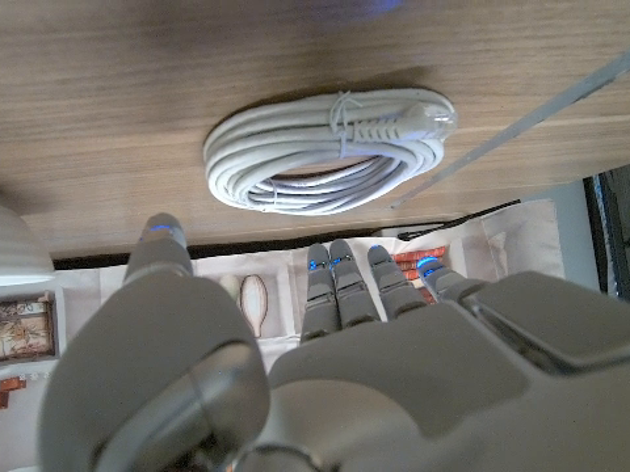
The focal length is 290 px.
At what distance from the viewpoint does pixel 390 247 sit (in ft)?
2.124

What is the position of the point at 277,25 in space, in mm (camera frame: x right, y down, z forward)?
(-13, -66, 101)

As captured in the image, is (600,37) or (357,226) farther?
(357,226)

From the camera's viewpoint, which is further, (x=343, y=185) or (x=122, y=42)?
(x=343, y=185)

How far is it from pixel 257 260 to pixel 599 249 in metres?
1.791

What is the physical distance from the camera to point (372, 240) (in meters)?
0.633

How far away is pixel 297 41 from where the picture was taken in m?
0.110

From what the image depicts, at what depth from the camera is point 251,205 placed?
0.714 ft

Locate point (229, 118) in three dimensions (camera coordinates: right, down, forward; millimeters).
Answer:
(-45, -56, 150)

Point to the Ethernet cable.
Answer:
(327,151)

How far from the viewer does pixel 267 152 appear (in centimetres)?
14.3

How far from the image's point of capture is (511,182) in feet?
1.233

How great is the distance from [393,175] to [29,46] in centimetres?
19.6

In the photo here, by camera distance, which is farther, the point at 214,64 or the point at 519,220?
the point at 519,220

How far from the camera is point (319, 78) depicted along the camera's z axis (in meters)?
0.131

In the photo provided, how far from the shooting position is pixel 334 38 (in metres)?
0.111

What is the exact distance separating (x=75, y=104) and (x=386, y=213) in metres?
0.430

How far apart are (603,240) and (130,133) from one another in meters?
2.057
